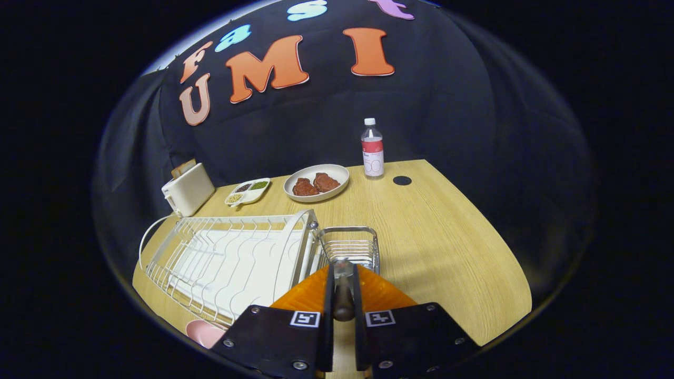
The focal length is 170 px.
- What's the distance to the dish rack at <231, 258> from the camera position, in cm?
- 26.3cm.
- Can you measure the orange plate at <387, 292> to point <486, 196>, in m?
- Estimated: 0.884m.
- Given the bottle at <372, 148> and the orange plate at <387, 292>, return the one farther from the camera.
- Looks like the bottle.
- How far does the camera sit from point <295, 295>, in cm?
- About 8.8cm.
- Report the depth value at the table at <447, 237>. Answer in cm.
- The camera is 24.4cm from the table at <447, 237>.
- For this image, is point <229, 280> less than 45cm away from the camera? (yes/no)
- Yes
